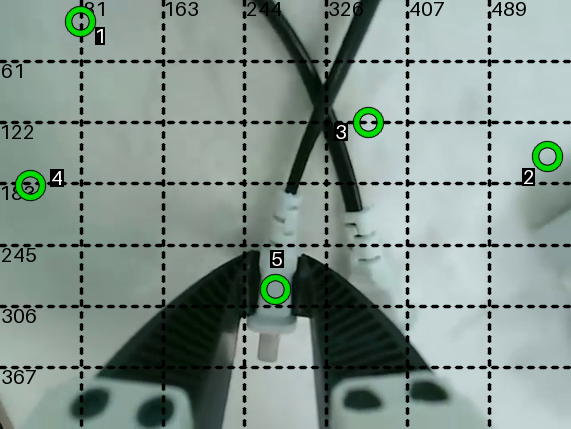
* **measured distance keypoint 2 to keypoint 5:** 8.1 cm
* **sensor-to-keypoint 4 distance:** 11.0 cm
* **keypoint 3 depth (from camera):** 9.9 cm
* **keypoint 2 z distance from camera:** 10.3 cm
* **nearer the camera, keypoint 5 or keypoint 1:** keypoint 1
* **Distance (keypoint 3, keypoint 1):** 6.9 cm
